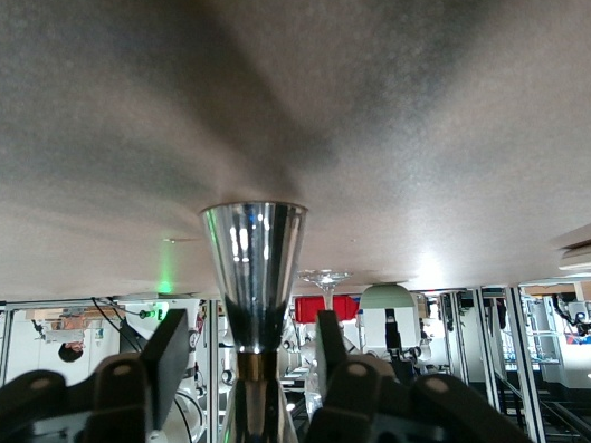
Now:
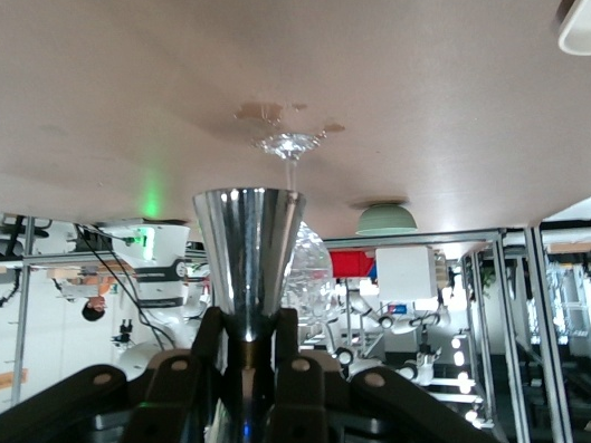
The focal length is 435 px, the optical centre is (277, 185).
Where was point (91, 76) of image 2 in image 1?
[195, 271]
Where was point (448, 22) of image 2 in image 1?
[478, 254]
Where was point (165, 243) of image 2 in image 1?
hidden
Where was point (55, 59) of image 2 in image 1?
[175, 270]
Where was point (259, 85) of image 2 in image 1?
[323, 268]
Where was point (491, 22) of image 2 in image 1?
[508, 252]
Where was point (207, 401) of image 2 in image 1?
on the gripper
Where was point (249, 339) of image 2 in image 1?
moved
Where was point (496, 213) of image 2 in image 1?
[480, 279]
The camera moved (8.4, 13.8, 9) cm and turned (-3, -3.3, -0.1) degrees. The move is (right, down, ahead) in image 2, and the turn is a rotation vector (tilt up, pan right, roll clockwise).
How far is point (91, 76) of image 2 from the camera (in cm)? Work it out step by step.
In image 1: (195, 271)
Lens distortion: small
Without the rotation = (195, 271) rotated by (3, 3.3, 0.1) degrees = (221, 247)
Parallax in y = 247 − 76 = 171 px
Pixels from centre = 247 − 185 = 62 px
Depth = (focal length × move down − pixels from centre × move ahead) ÷ parallax = (435 × 13.8 − 62 × 9) ÷ 171 = (6003 − 558) ÷ 171 = 5445 ÷ 171 = 31.8 cm
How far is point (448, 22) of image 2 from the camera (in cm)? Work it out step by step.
In image 1: (478, 254)
Lens distortion: small
Without the rotation = (478, 254) rotated by (3, 3.3, 0.1) degrees = (508, 233)
Parallax in y = 233 − 22 = 211 px
Pixels from centre = 233 − 185 = 48 px
Depth = (focal length × move down − pixels from centre × move ahead) ÷ parallax = (435 × 13.8 − 48 × 9) ÷ 211 = (6003 − 432) ÷ 211 = 5571 ÷ 211 = 26.4 cm
